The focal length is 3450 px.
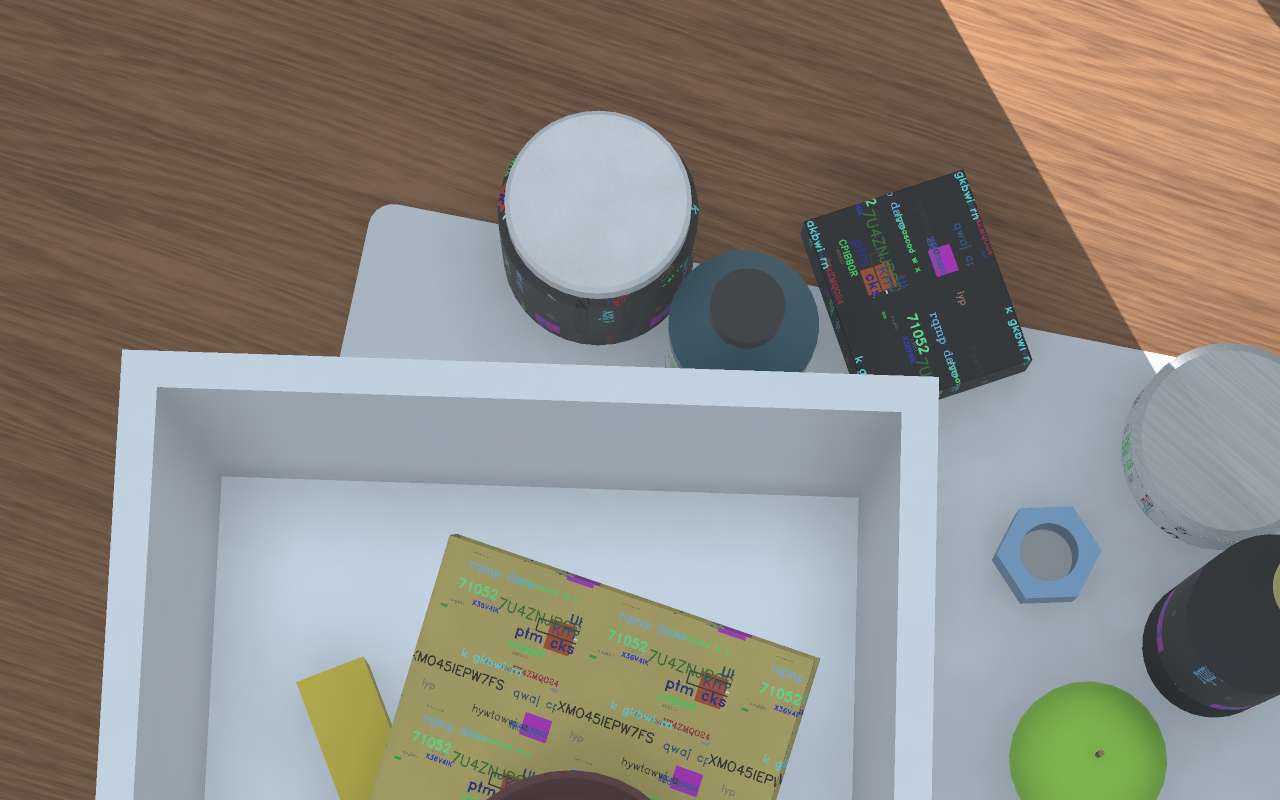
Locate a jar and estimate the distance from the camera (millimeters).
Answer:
[597, 227], 1396 millimeters

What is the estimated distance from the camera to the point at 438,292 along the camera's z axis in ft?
4.90

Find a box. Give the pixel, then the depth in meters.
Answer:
[917, 287], 1.469 meters

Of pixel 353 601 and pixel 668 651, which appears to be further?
pixel 353 601

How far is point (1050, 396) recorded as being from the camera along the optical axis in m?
1.49

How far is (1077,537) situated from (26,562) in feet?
1.47

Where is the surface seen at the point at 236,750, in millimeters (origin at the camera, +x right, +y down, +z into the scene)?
(-170, 148, 1457)

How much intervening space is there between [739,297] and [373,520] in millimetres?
209

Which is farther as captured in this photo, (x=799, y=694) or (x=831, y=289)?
(x=831, y=289)

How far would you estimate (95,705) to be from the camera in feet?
4.80

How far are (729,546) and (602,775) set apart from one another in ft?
0.54

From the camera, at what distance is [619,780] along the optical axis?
1.34m

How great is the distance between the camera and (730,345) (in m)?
1.38

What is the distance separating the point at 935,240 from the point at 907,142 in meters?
0.06

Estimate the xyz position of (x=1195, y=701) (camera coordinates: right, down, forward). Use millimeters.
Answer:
(230, 125, 1430)

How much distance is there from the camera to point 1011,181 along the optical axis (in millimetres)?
1507

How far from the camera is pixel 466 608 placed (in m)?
1.39

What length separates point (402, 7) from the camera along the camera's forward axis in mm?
1518
